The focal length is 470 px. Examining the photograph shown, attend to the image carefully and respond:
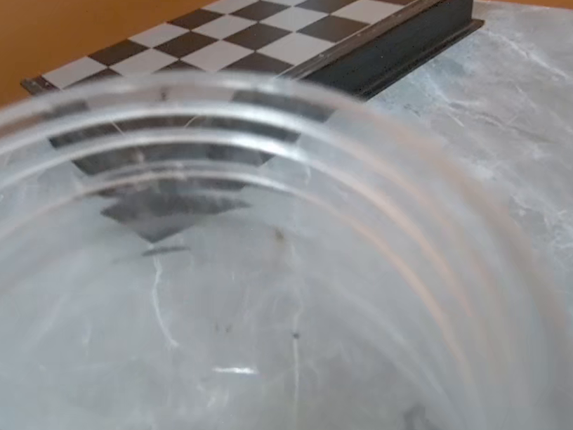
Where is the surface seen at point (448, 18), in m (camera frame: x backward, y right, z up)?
(-0.365, 0.114, 0.135)

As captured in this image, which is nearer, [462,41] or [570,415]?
[570,415]

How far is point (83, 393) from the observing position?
0.556ft

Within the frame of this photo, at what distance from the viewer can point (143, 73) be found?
0.290 metres

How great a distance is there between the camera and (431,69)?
349mm

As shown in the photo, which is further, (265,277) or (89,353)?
(265,277)

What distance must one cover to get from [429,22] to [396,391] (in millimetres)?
257

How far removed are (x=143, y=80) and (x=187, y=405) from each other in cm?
17.6

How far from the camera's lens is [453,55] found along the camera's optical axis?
0.364 meters

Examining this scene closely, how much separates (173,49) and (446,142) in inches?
7.20

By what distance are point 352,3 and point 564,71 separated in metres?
0.141

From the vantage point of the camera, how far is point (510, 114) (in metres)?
0.299

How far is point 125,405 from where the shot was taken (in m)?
0.166

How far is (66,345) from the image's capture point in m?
0.185

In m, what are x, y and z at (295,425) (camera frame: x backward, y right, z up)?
(-0.162, 0.001, -0.064)

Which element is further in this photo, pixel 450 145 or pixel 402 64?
pixel 402 64

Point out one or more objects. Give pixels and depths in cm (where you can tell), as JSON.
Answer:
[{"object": "chessboard", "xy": [272, 25], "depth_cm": 33.2}, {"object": "clear jar", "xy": [128, 252]}]

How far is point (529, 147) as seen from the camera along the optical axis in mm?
274
